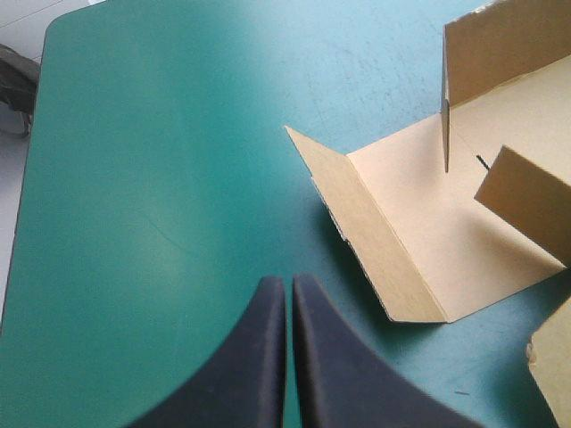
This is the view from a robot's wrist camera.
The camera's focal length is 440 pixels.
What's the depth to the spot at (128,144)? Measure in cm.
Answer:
Depth: 52.0 cm.
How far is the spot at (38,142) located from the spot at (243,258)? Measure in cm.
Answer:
Best guess: 32.4 cm.
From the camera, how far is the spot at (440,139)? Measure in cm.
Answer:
43.2 cm, roughly.
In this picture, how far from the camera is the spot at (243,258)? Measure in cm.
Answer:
Somewhere near 41.3 cm.
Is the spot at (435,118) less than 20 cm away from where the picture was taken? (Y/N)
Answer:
N.
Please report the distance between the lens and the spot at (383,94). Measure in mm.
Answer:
Maybe 476 mm.
